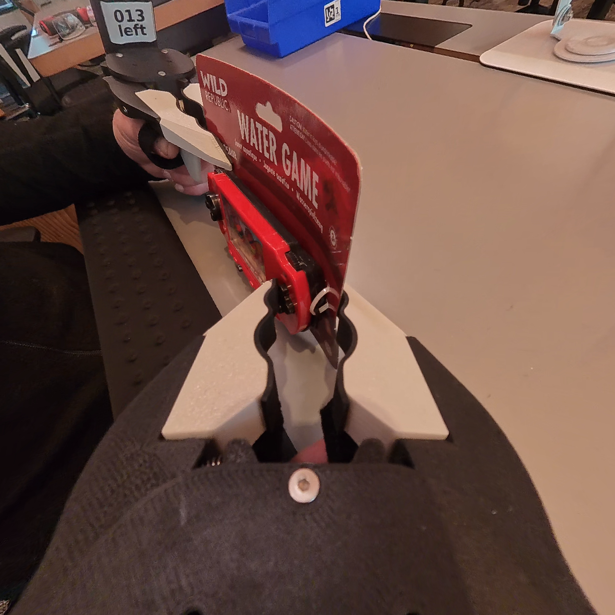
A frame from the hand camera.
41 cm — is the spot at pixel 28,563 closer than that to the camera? yes
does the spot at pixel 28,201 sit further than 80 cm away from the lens no
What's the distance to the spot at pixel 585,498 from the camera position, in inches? approx. 5.3 in
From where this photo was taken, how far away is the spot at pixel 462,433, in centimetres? approx. 6.3 cm
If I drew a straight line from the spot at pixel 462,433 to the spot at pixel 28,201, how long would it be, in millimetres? approx. 490 mm
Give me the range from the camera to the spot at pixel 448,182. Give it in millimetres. approx. 270 mm
